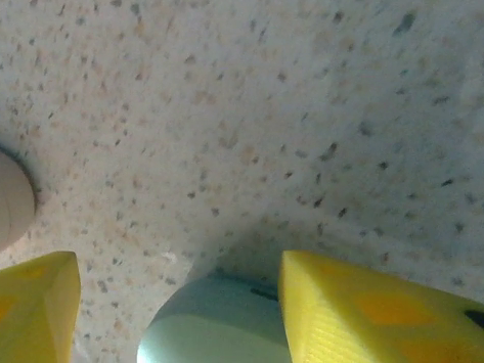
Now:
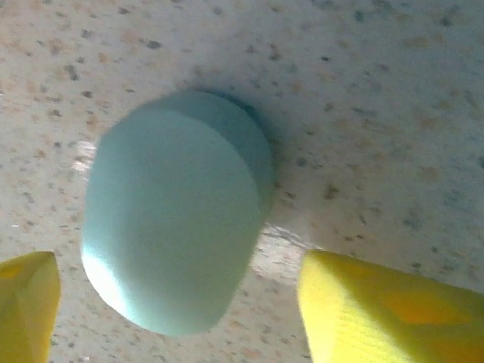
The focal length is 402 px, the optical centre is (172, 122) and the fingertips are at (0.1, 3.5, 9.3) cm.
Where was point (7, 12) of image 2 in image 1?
[51, 231]
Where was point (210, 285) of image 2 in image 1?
out of view
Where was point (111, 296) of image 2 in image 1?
out of view
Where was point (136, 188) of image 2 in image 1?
out of view
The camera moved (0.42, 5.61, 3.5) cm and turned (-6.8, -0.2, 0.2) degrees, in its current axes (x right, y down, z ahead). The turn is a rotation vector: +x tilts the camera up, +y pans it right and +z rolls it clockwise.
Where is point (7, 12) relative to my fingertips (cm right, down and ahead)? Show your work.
Match in image 1: (51, 231)
Lens distortion: small
Without the rotation = (51, 231) rotated by (6.8, 0.2, -0.2) degrees = (56, 181)
Parallax in y = 181 - 12 = 169 px
Pixels from centre = 181 - 122 = 59 px
Depth = (focal length × move down - pixels from centre × move ahead) / parallax = (402 × 5.61 - 59 × 3.5) / 169 = (2255.22 - 206.5) / 169 = 2048.72 / 169 = 12.1 cm
Right of the camera = (x - centre x) × depth / focal length = (7 - 172) × 12.1 / 402 = -5.0 cm
Down from the camera = (y - centre y) × depth / focal length = (12 - 122) × 12.1 / 402 = -3.3 cm
Offset = (right, down, depth) - fingertips = (-5.0, -3.3, 12.1) - (0.1, 3.5, 9.3) = (-5.1, -6.8, 2.8) cm
Between the fingers? no
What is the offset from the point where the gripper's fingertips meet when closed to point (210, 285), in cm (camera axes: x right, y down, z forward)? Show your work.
Match in image 1: out of view, so can't triangulate
Depth by eye ≈ 8.2 cm
Right of the camera = (x - centre x) × depth / focal length = (210 - 172) × 8.2 / 402 = 0.8 cm
Down from the camera = (y - centre y) × depth / focal length = (285 - 122) × 8.2 / 402 = 3.3 cm
Offset = (right, down, depth) - fingertips = (0.8, 3.3, 8.2) - (0.1, 3.5, 9.3) = (0.7, -0.2, -1.1) cm
Between the fingers? yes
